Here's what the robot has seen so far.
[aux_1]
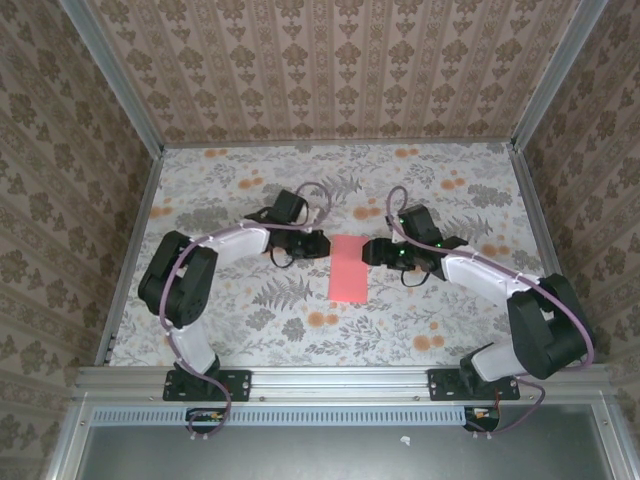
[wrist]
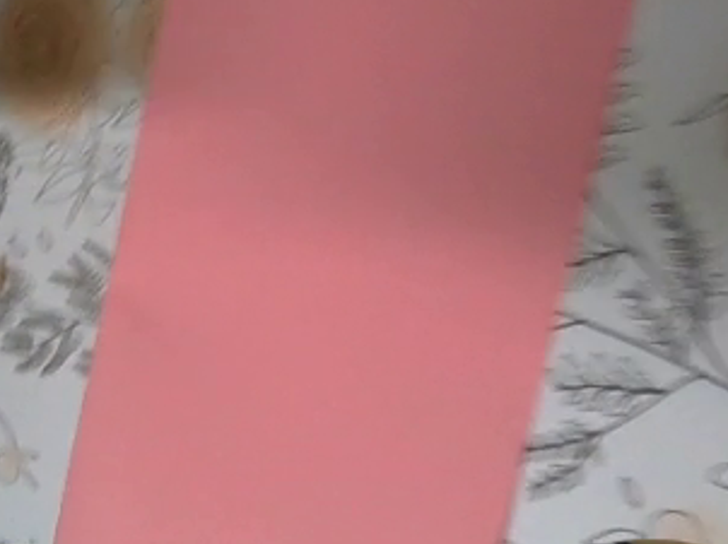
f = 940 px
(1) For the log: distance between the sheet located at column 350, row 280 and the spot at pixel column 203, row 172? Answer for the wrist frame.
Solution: About 4.3 cm.
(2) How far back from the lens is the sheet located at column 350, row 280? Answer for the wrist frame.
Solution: About 18.1 cm.
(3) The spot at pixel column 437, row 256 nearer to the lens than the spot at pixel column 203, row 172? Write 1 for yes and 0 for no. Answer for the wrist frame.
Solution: 1
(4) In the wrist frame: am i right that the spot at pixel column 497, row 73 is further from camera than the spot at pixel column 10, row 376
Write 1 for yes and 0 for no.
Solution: 0
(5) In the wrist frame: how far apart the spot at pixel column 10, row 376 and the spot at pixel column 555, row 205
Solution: About 14.5 cm.
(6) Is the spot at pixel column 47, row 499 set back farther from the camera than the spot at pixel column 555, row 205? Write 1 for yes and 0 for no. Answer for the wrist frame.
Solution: 1
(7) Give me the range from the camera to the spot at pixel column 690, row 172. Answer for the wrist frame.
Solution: About 14.9 cm.
